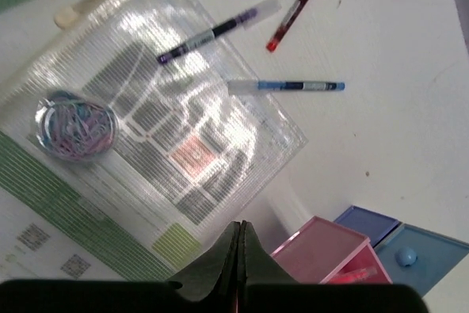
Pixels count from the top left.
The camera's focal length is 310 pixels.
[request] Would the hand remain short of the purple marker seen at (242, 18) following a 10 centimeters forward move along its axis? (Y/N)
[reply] Y
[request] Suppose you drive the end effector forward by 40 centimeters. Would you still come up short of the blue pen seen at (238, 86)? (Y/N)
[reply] N
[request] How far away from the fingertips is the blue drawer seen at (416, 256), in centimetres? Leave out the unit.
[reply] 21.8
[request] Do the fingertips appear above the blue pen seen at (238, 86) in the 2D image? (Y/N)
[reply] N
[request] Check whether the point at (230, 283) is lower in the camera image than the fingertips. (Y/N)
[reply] Y
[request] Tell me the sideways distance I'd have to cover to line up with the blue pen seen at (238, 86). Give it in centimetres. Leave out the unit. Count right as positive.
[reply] -1.1
